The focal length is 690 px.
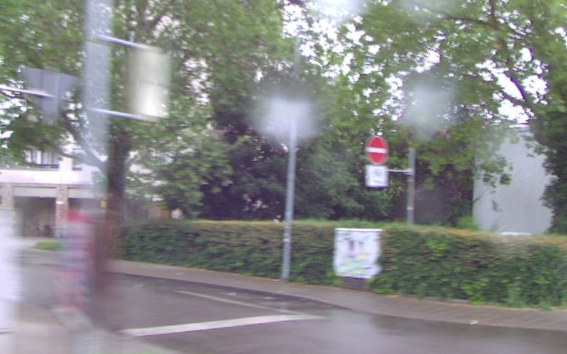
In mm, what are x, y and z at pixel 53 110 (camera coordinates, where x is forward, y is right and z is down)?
(9580, -3266, -909)

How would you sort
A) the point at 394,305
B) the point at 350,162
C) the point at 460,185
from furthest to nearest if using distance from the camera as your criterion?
the point at 460,185, the point at 350,162, the point at 394,305

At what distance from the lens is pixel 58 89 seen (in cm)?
965

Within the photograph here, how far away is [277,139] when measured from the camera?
1116 inches

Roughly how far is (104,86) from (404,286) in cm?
1138

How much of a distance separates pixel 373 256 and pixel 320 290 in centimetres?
173

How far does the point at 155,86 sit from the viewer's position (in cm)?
593

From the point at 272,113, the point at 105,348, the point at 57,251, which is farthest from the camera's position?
the point at 57,251

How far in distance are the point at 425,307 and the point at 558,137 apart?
829 centimetres

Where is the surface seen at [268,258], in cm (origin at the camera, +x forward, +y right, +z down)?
(1900, -42, 217)

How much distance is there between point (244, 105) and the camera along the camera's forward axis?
29228 mm

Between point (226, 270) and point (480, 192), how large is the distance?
737 inches

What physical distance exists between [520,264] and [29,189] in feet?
143

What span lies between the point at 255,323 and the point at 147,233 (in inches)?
528

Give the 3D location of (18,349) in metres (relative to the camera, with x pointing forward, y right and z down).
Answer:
(6.96, -2.83, 1.77)

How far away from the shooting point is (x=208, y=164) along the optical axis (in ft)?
72.0

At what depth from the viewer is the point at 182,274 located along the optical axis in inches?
743

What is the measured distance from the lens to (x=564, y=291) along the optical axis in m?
15.7

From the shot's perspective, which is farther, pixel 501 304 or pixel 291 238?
pixel 291 238

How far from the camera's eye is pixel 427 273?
1543 centimetres

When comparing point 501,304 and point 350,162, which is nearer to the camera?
point 501,304

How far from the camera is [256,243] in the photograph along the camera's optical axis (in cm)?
1939

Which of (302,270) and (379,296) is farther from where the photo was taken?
(302,270)
